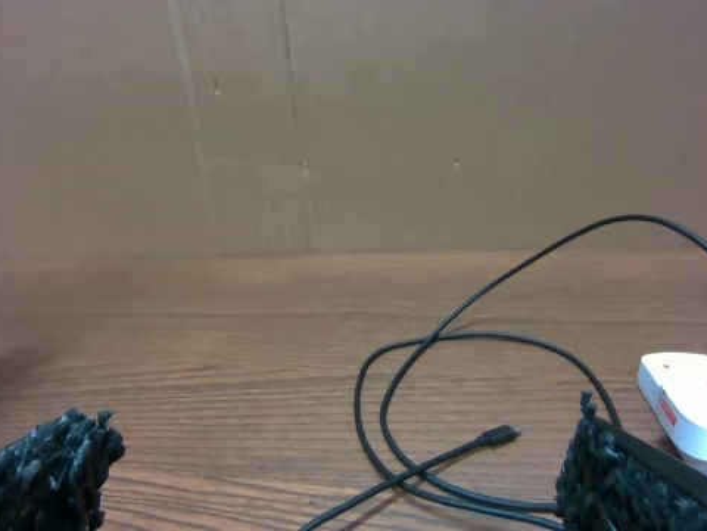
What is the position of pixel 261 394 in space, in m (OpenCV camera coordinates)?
(-0.077, 0.108, 0.399)

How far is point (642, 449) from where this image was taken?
77 millimetres

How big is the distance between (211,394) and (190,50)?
0.421 m

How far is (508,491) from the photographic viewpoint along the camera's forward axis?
0.969ft

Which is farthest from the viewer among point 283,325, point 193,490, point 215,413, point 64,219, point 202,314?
point 64,219

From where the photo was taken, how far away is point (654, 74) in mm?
512

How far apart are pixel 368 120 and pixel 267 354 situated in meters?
0.307

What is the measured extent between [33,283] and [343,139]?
477 mm

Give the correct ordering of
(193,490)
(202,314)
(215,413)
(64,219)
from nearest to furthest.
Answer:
1. (193,490)
2. (215,413)
3. (202,314)
4. (64,219)

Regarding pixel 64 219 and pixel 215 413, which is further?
pixel 64 219

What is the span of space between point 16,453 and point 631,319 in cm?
49.1

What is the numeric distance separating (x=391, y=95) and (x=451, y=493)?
0.434 metres

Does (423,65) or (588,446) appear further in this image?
(423,65)

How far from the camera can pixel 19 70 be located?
624mm

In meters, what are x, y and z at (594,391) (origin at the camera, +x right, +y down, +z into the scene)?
(0.183, 0.096, 0.368)

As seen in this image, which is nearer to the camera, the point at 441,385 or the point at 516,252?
the point at 441,385

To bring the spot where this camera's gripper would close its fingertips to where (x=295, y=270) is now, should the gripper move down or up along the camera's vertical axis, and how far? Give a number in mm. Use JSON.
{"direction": "up", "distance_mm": 28}

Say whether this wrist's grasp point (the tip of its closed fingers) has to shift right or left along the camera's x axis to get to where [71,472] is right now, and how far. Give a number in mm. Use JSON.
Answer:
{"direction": "left", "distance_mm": 46}

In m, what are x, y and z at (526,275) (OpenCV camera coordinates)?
(0.196, 0.011, 0.548)

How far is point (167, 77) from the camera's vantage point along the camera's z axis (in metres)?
0.597

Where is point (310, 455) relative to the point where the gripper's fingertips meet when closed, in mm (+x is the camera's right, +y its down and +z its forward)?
(-28, 98, 240)

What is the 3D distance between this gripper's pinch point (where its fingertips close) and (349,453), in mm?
257

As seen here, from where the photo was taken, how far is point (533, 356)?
41.3 centimetres

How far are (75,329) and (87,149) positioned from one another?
273mm

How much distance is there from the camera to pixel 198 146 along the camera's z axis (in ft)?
2.061

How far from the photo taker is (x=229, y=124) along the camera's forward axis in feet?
2.000

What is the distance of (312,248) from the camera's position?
659 mm
